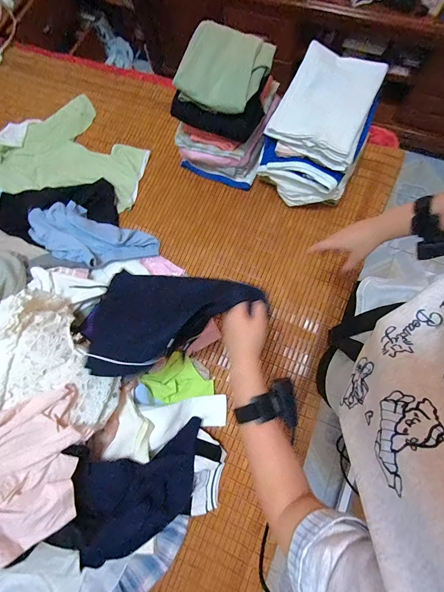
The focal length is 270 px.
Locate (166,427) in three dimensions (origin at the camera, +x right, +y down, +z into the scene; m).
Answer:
(-0.138, 0.330, 0.690)

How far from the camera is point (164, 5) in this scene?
4.216 ft

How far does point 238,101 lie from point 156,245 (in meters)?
0.458

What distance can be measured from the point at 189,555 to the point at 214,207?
3.232 feet

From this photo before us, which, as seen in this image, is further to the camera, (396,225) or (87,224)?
(87,224)

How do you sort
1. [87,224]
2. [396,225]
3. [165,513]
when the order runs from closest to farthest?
[396,225]
[165,513]
[87,224]

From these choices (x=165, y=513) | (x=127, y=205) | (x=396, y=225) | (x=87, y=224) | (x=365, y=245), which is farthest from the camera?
(x=127, y=205)

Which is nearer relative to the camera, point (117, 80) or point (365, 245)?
point (365, 245)

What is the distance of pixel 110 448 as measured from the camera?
1.985 ft

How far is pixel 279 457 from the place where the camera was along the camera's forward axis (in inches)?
14.02

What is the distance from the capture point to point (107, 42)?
173.0 centimetres

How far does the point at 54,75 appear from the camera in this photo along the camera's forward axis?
3.696 feet

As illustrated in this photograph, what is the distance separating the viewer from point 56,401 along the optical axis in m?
0.540

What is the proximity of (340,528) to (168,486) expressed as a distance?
1.774 feet

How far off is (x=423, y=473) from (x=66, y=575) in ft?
2.942

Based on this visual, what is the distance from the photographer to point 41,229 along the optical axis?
82.1 cm

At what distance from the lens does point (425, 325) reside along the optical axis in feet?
0.965

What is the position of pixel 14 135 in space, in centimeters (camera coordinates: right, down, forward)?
(-79.0, -61.3, 104.6)

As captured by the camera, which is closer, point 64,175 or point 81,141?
point 64,175

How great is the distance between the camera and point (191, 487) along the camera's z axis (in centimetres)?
69.9

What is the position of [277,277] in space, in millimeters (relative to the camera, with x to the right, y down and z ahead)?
(174, -59, 853)

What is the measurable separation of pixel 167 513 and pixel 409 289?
74.5 centimetres

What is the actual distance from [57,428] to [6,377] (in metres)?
0.139
